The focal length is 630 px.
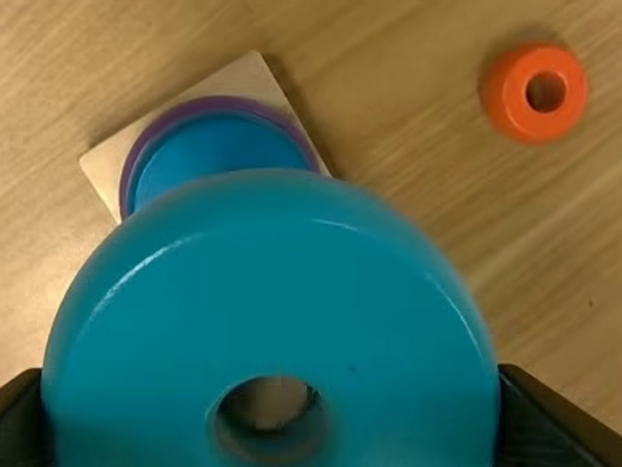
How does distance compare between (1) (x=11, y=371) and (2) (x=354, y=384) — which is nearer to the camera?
(2) (x=354, y=384)

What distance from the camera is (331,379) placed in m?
0.079

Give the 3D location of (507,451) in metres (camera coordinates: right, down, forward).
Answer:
(0.023, 0.025, 0.076)

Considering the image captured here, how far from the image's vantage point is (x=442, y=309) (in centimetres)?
7.8

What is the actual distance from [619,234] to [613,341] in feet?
0.175

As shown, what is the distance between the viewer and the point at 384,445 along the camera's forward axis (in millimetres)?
83

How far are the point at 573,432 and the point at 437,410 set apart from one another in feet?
0.053

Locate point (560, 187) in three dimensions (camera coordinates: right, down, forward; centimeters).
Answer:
(11.4, -2.2, 29.7)

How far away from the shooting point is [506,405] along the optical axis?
0.076 metres

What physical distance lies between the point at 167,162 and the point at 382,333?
138 mm

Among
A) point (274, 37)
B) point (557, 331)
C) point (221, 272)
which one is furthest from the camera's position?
point (557, 331)

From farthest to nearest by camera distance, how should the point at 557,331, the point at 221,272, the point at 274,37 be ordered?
the point at 557,331 > the point at 274,37 > the point at 221,272

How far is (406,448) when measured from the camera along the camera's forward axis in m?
0.083

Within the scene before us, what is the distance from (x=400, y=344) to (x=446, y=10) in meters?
0.226

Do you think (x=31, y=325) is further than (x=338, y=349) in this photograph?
Yes

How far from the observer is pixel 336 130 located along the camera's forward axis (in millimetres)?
273

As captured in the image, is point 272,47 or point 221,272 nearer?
point 221,272

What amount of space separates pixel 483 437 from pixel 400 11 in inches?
8.68

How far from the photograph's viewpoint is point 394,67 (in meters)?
0.271

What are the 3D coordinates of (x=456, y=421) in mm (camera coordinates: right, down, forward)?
(18, 23, 82)

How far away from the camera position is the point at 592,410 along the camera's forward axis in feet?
1.068

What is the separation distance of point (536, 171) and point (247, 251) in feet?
0.812

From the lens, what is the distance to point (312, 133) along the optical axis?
0.892ft
